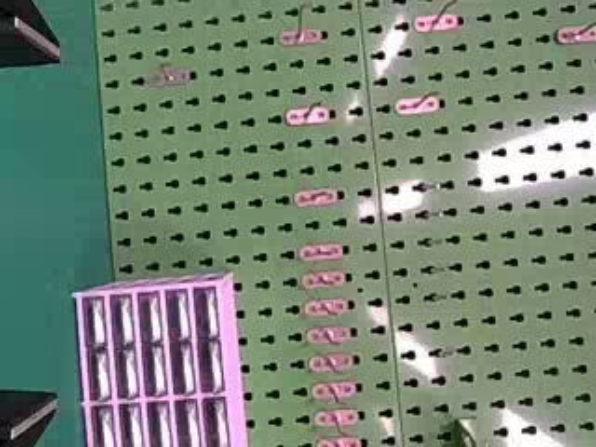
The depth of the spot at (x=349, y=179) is 0.741 meters.
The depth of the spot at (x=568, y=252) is 0.760 meters.
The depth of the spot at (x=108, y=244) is 0.702 meters.
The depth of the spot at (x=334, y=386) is 0.727 meters.
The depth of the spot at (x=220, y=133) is 0.733 meters.
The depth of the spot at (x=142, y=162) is 0.744 meters.
